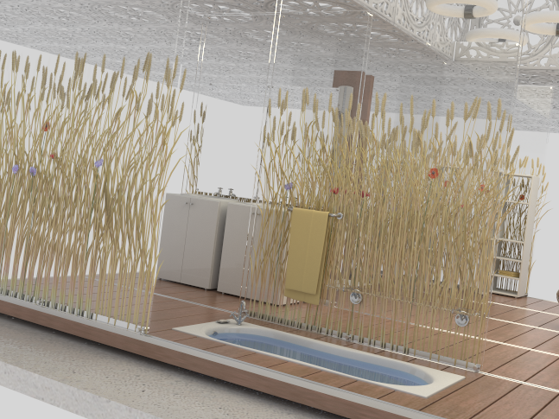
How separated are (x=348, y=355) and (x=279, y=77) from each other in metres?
2.07

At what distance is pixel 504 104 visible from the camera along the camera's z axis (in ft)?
15.9

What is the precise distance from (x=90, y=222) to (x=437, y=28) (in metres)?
2.60

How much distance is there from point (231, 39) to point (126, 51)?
9.01 feet

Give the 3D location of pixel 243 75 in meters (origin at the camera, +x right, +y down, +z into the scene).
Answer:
(-0.35, -1.29, 7.31)

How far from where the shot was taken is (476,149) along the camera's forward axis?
16.1 feet

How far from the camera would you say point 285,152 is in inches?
221

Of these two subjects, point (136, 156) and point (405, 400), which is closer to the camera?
point (405, 400)

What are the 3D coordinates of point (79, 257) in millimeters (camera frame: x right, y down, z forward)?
(-1291, 313, 4909)

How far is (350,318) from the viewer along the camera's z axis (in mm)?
5318

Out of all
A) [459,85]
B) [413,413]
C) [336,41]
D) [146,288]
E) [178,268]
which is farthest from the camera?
[178,268]

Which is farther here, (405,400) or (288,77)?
(288,77)

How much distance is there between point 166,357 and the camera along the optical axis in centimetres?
456

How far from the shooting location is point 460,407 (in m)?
4.01

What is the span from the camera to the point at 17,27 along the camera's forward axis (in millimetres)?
5288

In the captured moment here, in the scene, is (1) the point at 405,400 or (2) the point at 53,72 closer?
(1) the point at 405,400

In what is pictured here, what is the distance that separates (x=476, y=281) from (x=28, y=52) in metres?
3.37

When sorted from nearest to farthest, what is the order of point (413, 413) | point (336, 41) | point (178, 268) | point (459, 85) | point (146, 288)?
1. point (413, 413)
2. point (146, 288)
3. point (459, 85)
4. point (336, 41)
5. point (178, 268)

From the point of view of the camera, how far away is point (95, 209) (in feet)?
15.9

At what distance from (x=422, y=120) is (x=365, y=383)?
5.98 feet

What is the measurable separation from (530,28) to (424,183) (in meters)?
4.14

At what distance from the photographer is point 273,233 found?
5.64m

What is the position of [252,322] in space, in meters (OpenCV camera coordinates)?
(-0.19, 0.81, 5.55)
